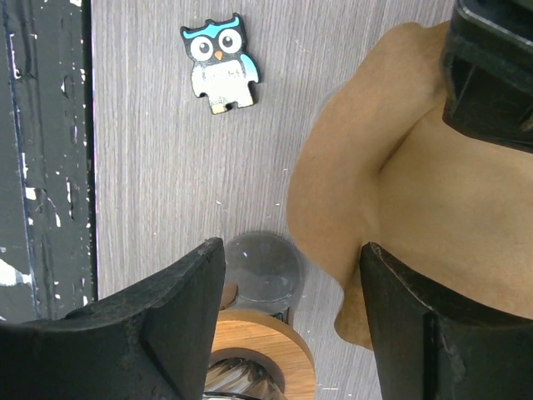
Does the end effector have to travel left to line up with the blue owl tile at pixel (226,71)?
Yes
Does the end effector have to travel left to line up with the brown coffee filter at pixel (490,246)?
No
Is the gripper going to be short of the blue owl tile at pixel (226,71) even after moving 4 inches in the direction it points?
Yes
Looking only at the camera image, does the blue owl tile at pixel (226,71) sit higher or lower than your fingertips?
Higher
